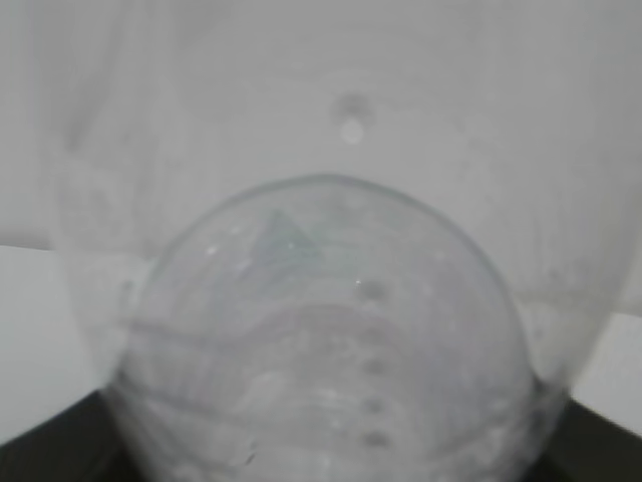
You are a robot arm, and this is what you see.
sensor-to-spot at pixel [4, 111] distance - 46.2 cm
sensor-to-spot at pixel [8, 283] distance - 46.6 cm
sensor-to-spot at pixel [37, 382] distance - 36.5 cm
